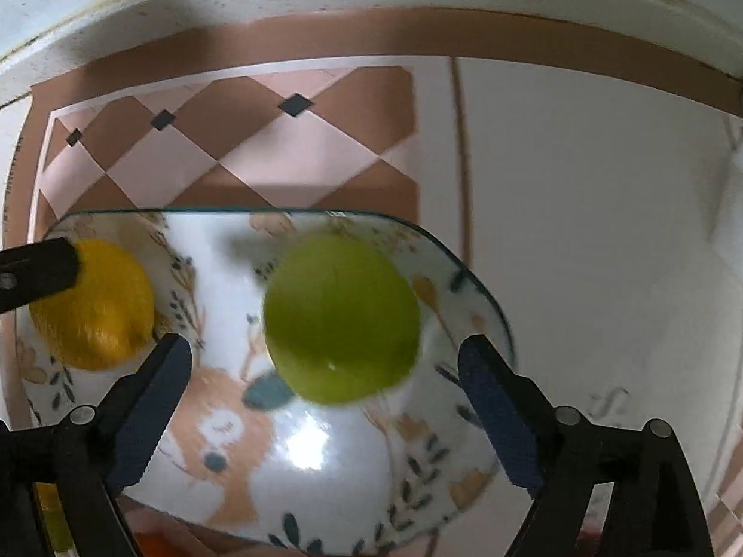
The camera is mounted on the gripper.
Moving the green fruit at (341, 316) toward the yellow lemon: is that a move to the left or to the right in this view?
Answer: left
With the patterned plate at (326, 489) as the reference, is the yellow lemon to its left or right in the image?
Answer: left
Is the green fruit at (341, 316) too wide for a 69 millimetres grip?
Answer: no
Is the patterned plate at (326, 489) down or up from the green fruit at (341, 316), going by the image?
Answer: down
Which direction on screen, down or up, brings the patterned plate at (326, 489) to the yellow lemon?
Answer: up
